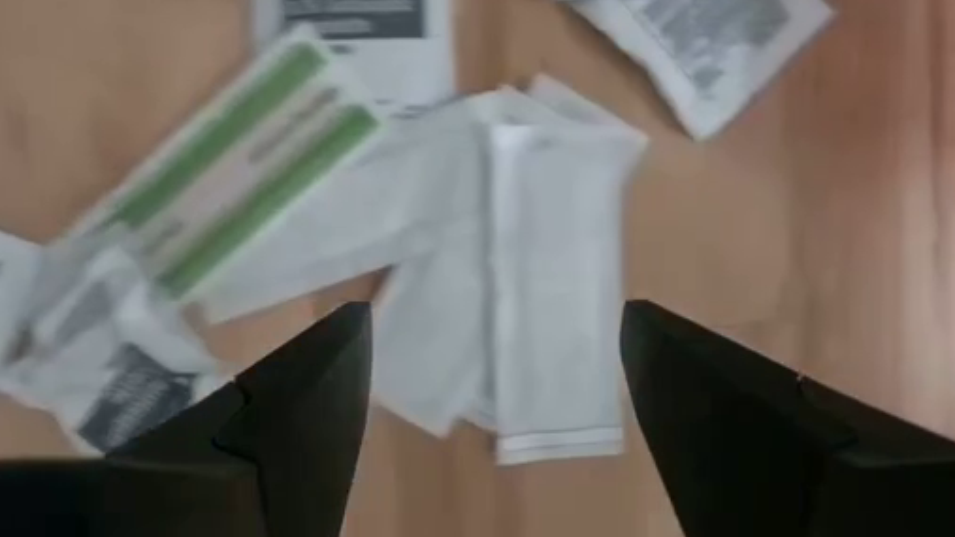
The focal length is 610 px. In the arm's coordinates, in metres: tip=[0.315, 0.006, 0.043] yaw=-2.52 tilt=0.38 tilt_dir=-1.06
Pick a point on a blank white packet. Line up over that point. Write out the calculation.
Blank white packet: at (560, 304)
Spot straight below the gripper: (478, 295)
Offset right in the image: about 0.023 m
Offset up in the image: about -0.003 m
Image right, in the arm's axes = (cos(yaw), sin(yaw)) = (cos(-2.52), sin(-2.52)) = (-0.813, -0.582)
Image up, in the arm's axes = (-sin(yaw), cos(yaw)) = (0.582, -0.813)
Move = offset right * image right + offset up * image up = 0.023 * (-0.813, -0.582) + (-0.003) * (0.582, -0.813) = (-0.020, -0.011) m
Goal = tip + move = (0.315, 0.006) + (-0.020, -0.011) = (0.295, -0.005) m
Distance to move = sqrt((-0.020)^2 + (-0.011)^2) = 0.023 m
Already lined up (within 0.02 m)? 0.023 >= 0.02, so no
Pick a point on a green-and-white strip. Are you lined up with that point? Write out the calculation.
Green-and-white strip: at (242, 162)
Spot straight below the gripper: (478, 295)
Offset right in the image: about -0.062 m
Offset up in the image: about 0.034 m
Image right, in the arm's axes = (cos(yaw), sin(yaw)) = (cos(-2.52), sin(-2.52)) = (-0.813, -0.582)
Image up, in the arm's axes = (-sin(yaw), cos(yaw)) = (0.582, -0.813)
Move = offset right * image right + offset up * image up = -0.062 * (-0.813, -0.582) + 0.034 * (0.582, -0.813) = (0.070, 0.008) m
Goal = tip + move = (0.315, 0.006) + (0.070, 0.008) = (0.385, 0.014) m
Distance to move = sqrt(0.070^2 + 0.008^2) = 0.070 m
Lined up (within 0.02 m)? 0.070 >= 0.02, so no
